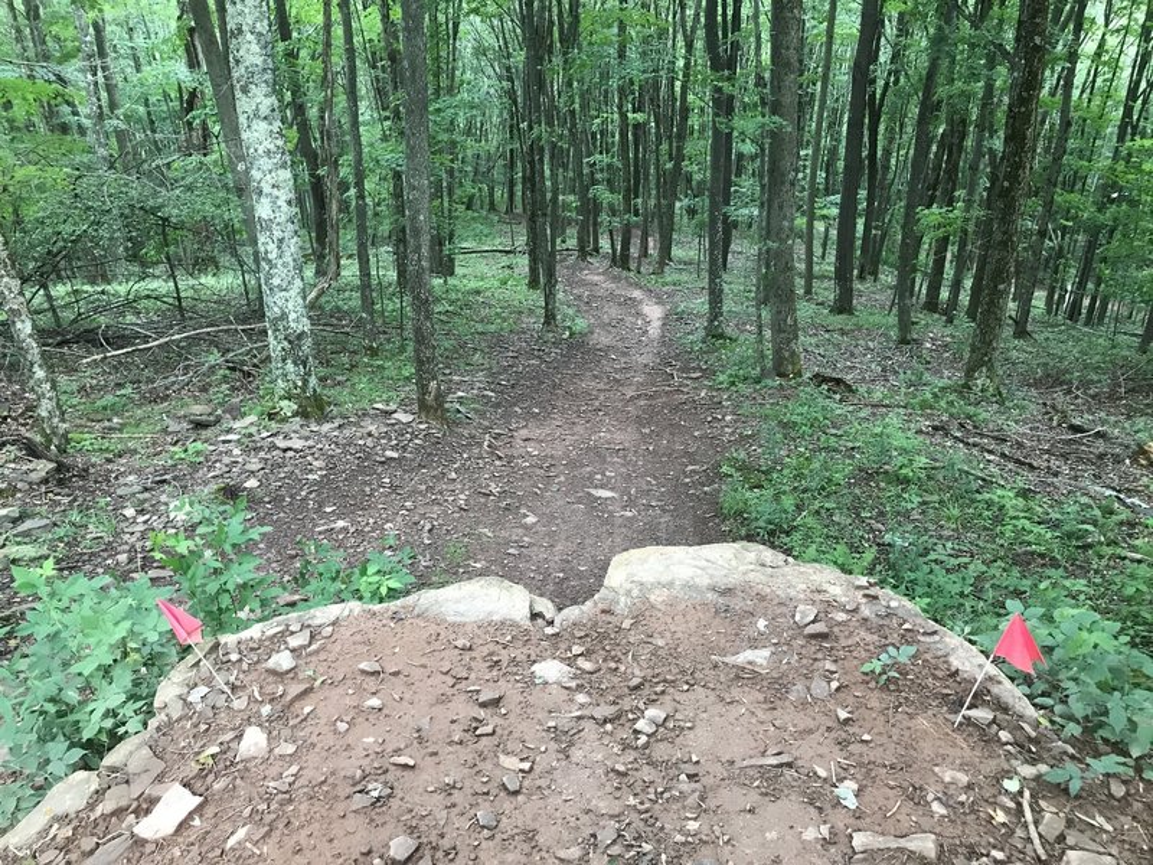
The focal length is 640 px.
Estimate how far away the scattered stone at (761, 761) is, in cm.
285.2
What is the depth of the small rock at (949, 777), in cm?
270.7
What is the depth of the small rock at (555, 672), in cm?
348.3
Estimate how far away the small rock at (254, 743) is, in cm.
285.0
